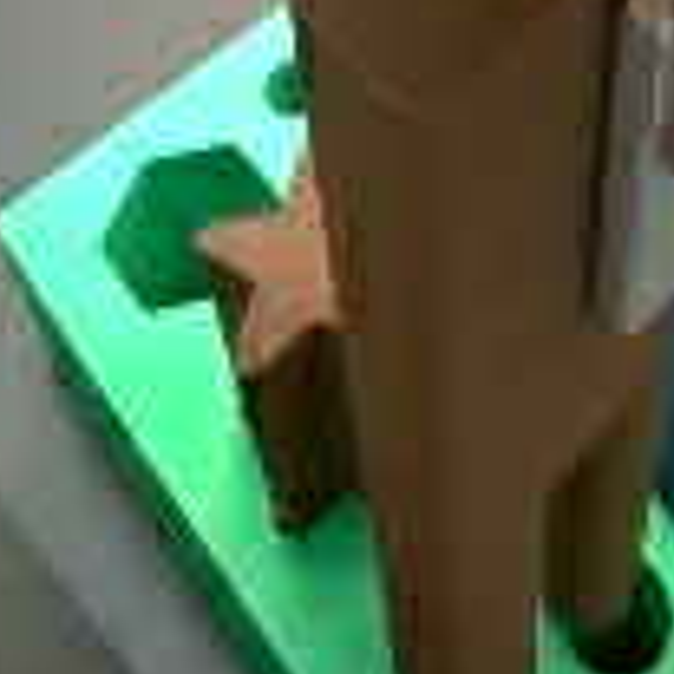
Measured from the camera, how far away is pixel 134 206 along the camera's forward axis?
0.332 m

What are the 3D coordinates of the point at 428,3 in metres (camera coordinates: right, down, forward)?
(0.010, -0.027, 0.111)

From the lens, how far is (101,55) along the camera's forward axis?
0.442 m

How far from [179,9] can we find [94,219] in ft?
0.488

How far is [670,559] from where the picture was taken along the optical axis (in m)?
0.240

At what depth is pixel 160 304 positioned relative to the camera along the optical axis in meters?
0.354

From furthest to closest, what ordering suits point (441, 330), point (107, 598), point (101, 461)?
point (101, 461), point (107, 598), point (441, 330)

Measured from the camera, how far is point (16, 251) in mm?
320

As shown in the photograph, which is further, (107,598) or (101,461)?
(101,461)

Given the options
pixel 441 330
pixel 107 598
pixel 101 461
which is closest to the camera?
pixel 441 330

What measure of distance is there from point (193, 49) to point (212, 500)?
20.9cm

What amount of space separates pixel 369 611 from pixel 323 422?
3.6 cm

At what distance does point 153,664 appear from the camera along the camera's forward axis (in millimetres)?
304

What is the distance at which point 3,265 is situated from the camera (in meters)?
0.391

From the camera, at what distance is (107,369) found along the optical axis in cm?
29.3

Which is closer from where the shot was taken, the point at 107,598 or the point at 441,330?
the point at 441,330

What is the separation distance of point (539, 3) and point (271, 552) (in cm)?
16.8

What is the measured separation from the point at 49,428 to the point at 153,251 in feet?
0.182

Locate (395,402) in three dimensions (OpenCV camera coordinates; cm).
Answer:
(0.8, 0.7, 14.3)

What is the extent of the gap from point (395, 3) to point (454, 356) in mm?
37

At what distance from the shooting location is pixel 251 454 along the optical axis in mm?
273

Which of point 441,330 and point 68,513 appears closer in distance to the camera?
point 441,330

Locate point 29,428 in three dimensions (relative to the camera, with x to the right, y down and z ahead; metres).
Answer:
(-0.098, 0.023, 0.353)
